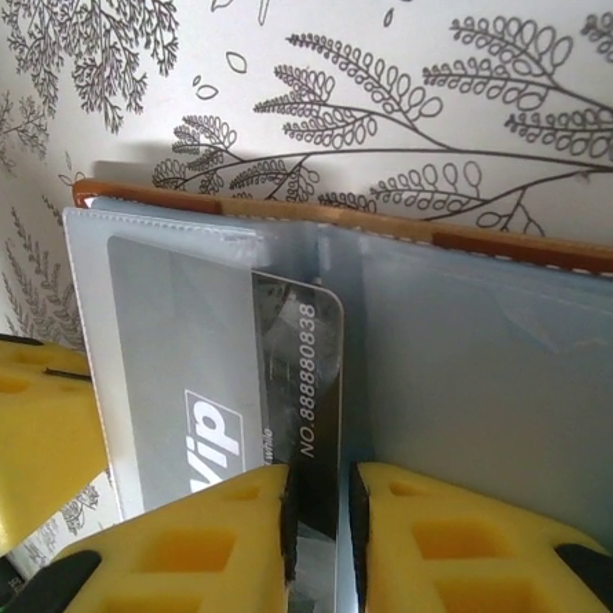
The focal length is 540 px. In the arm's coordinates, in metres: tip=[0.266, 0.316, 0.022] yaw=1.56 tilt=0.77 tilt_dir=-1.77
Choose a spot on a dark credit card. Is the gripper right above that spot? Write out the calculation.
Dark credit card: pixel (300, 365)
Where the gripper would land: (325, 486)
Error right in the picture: about 0.000 m
Error up in the picture: about 0.025 m
Picture right, in the arm's axes = (cos(yaw), sin(yaw)) = (cos(1.56), sin(1.56)) = (0.011, 1.000)
Picture up, in the arm's axes = (-sin(yaw), cos(yaw)) = (-1.000, 0.011)
Move = error right * picture right + error up * picture up = 0.000 * (0.011, 1.000) + 0.025 * (-1.000, 0.011) = (-0.025, 0.000) m
Goal = tip + move = (0.266, 0.316) + (-0.025, 0.000) = (0.241, 0.316) m
Length of the move = sqrt((-0.025)^2 + 0.000^2) = 0.025 m
Lined up (within 0.02 m)? 0.025 >= 0.02, so no
